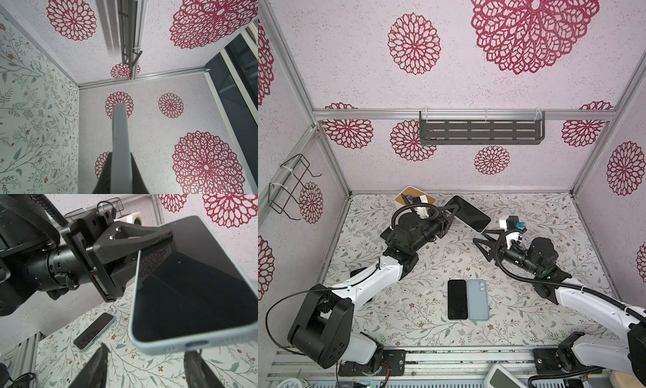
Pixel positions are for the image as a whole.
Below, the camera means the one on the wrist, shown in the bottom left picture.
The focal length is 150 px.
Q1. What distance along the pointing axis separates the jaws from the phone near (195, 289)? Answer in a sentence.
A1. It's 1.1 centimetres.

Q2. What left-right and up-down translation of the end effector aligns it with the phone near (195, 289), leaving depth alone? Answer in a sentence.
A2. Move 2.8 centimetres to the right and 4.1 centimetres up.

